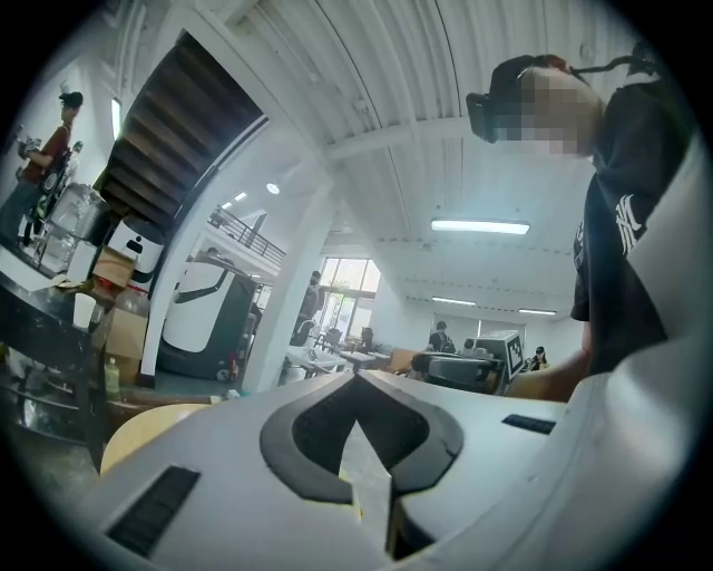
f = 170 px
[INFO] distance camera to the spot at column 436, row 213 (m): 2.1
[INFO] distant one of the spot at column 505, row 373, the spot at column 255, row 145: spot at column 255, row 145
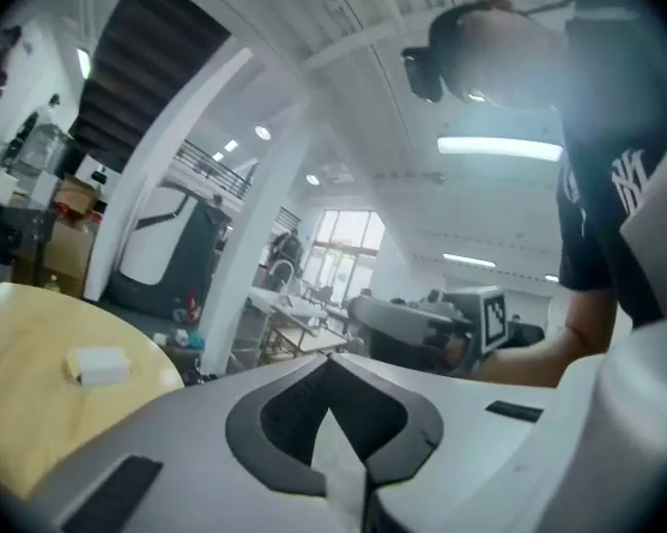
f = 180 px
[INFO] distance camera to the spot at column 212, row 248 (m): 1.3
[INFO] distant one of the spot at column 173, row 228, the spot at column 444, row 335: spot at column 173, row 228
